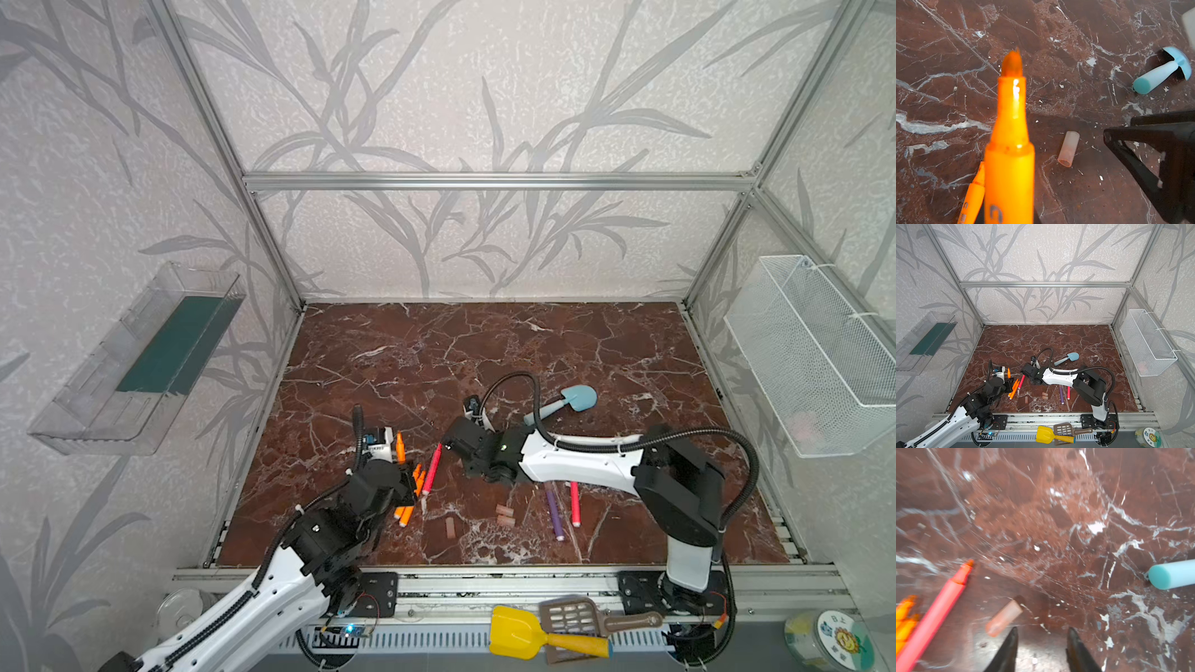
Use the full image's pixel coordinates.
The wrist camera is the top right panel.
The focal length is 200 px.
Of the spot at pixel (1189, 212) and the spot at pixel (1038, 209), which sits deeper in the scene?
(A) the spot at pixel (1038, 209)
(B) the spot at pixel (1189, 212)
A
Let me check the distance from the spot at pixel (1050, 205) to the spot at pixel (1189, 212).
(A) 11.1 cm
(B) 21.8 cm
A
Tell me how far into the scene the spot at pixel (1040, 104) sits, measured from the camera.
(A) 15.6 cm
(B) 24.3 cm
B
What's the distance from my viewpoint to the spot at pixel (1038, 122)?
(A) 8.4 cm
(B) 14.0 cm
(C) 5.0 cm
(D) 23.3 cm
D
